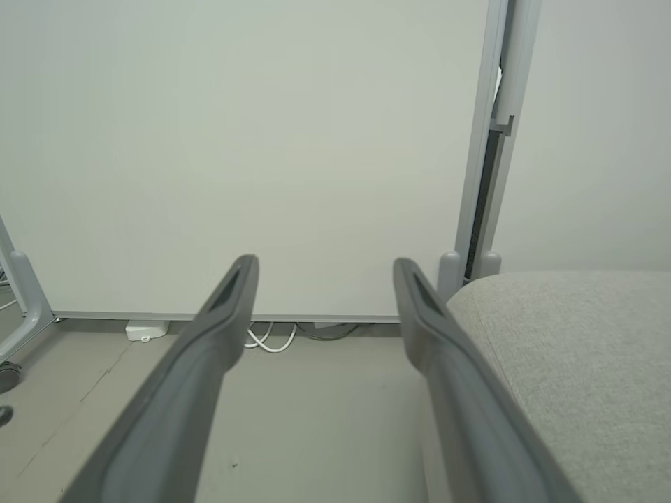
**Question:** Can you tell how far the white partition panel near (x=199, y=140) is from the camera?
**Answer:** Estimated at 61.3 cm.

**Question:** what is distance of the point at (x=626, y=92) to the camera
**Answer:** The point at (x=626, y=92) sits about 54.5 cm away.

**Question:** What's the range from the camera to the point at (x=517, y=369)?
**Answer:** 29.4 cm from the camera.

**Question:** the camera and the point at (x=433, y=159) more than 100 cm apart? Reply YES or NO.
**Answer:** NO

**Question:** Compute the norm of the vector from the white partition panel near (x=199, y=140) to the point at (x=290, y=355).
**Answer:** Estimated: 49.4 cm.

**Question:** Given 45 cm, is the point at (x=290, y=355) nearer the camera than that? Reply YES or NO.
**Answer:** NO

